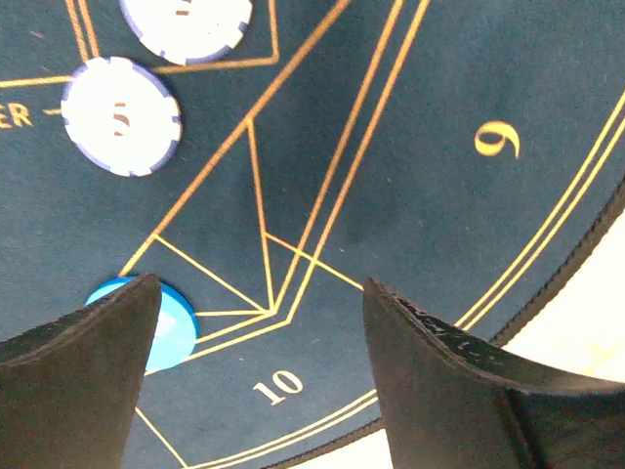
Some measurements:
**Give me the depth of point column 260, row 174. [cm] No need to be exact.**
15 cm

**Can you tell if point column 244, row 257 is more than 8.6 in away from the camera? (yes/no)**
No

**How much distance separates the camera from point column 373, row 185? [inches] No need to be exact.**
6 in

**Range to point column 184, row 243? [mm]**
167 mm

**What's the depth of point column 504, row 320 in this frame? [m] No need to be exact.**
0.19 m

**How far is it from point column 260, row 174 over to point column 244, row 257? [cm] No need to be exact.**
4 cm

